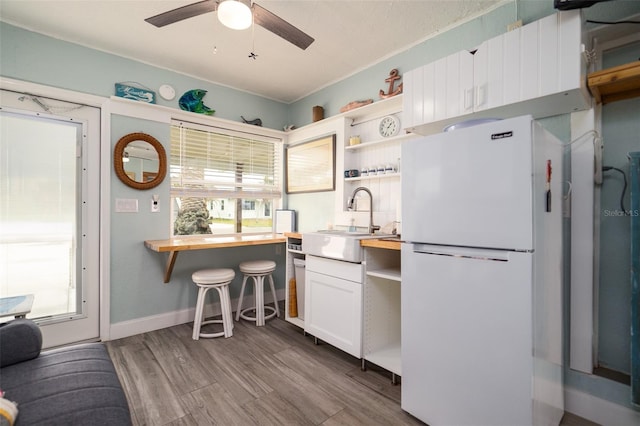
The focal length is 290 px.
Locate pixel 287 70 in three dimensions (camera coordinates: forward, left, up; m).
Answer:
(3.07, 0.34, 1.49)

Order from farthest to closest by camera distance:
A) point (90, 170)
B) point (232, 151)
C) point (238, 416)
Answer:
1. point (232, 151)
2. point (90, 170)
3. point (238, 416)

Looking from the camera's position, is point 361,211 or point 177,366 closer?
point 177,366

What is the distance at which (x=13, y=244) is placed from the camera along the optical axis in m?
2.36

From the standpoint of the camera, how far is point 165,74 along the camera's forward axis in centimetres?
299

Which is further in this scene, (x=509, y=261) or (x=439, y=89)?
(x=439, y=89)

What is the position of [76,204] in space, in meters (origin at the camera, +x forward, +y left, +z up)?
(2.60, 2.16, 0.08)

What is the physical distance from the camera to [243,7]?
1.59 m

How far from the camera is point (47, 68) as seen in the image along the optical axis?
2.42 meters

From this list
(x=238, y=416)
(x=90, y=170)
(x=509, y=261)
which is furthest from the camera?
(x=90, y=170)

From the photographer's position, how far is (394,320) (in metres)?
2.29

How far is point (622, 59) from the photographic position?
5.32 feet

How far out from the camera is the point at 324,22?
228cm

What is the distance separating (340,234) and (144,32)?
7.61 ft

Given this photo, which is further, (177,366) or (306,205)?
(306,205)

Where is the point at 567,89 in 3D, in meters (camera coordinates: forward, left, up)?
(1.46, -1.23, 0.62)

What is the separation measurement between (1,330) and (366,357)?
1981 millimetres

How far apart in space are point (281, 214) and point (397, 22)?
7.85 feet

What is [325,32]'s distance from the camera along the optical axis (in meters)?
2.41

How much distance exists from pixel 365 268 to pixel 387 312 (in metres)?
0.43

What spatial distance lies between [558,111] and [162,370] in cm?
315

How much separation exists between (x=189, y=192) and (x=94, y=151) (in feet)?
2.90

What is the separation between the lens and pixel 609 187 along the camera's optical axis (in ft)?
5.46
